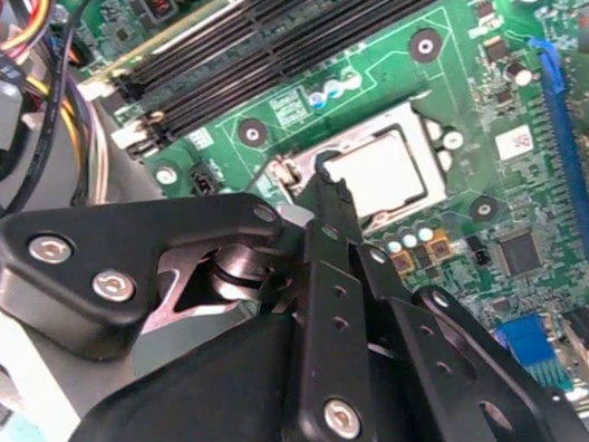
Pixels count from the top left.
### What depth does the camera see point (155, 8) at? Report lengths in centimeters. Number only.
16.1

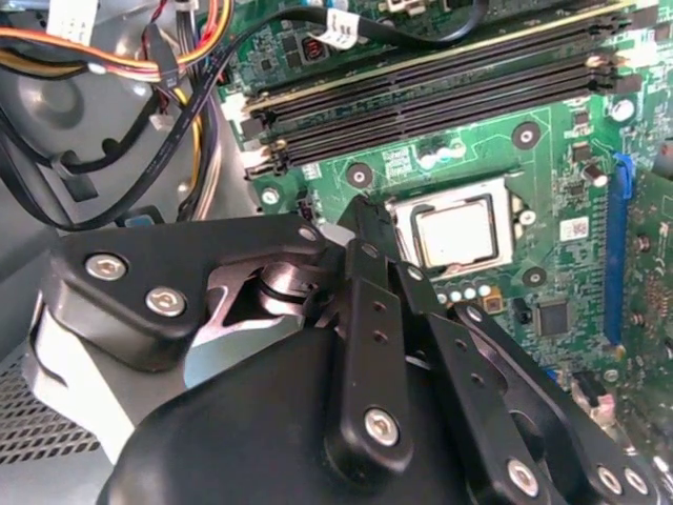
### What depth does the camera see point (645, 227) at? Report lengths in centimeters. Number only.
17.3

